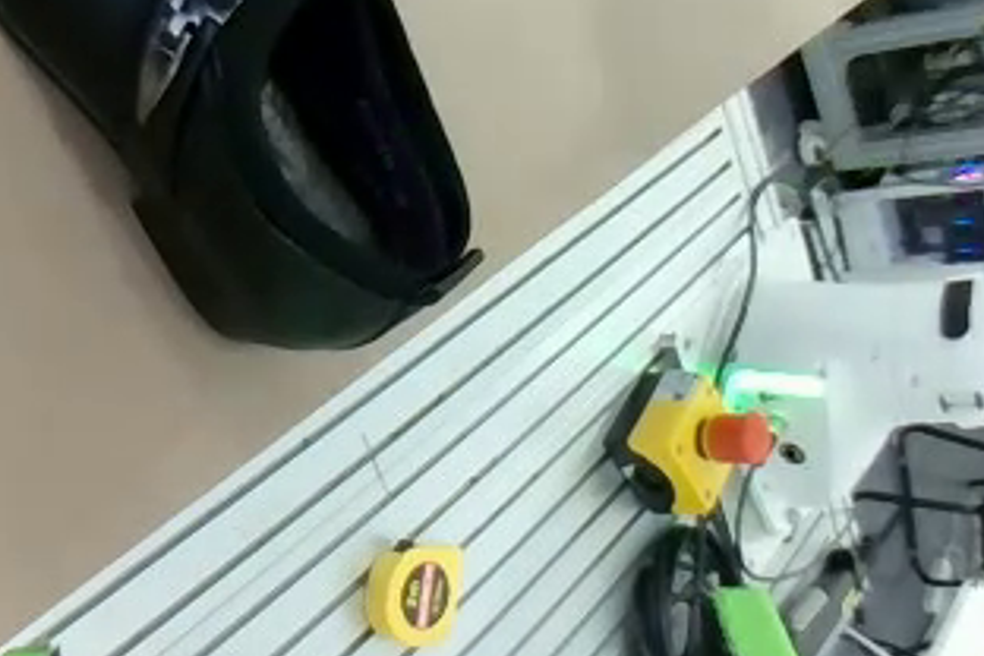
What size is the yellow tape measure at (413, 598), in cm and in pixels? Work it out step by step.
True span ≈ 6.1 cm
Endpoints: (413, 544), (413, 648)
Span in the image = 648 − 544 = 104 px
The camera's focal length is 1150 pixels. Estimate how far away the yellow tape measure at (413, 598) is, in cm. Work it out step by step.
Distance from the camera = focal length × true span ÷ span in the image = 1150 × 6.1 ÷ 104 = 67.5 cm
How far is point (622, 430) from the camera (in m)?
0.815
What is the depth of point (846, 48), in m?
2.441
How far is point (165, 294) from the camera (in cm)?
40.0
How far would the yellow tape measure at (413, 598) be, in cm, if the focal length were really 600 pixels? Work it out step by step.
Distance from the camera = focal length × true span ÷ span in the image = 600 × 6.1 ÷ 104 = 35.2 cm
